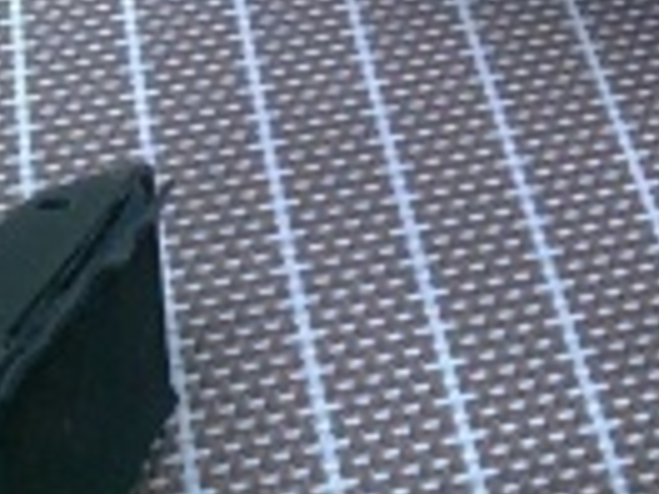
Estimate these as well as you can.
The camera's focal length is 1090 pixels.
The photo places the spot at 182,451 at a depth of ten centimetres.
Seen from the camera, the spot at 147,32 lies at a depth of thirteen centimetres.
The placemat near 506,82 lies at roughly twelve centimetres from the camera.
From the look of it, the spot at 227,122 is twelve centimetres from the camera.
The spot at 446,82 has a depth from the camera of twelve centimetres.
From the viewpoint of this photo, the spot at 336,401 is eleven centimetres away.
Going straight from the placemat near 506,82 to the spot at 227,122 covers three centimetres.
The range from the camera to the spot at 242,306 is eleven centimetres.
